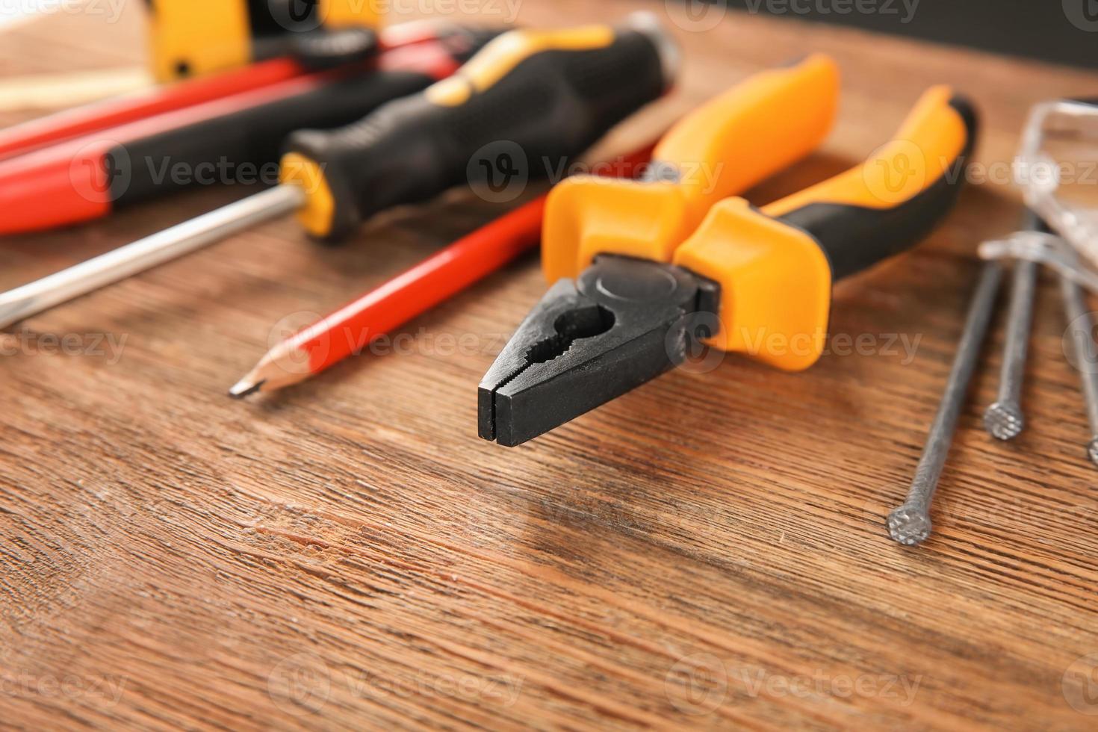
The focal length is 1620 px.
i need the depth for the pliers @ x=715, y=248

34.4 cm

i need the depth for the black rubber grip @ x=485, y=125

41.8 cm

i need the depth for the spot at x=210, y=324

37.5 cm

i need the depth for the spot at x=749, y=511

32.3 cm

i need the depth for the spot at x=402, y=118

40.6 cm

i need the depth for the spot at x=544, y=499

32.4 cm

